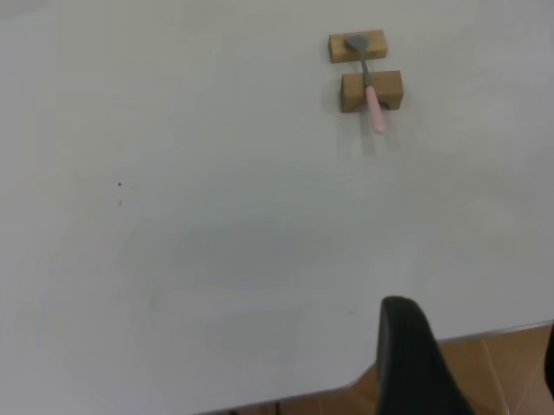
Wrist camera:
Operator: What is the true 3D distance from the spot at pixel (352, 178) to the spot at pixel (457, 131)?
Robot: ~0.123 metres
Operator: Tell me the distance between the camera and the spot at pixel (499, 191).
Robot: ~0.524 metres
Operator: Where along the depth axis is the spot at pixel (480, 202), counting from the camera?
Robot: ~0.519 metres
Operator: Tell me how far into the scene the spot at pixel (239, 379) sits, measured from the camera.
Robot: ~0.454 metres
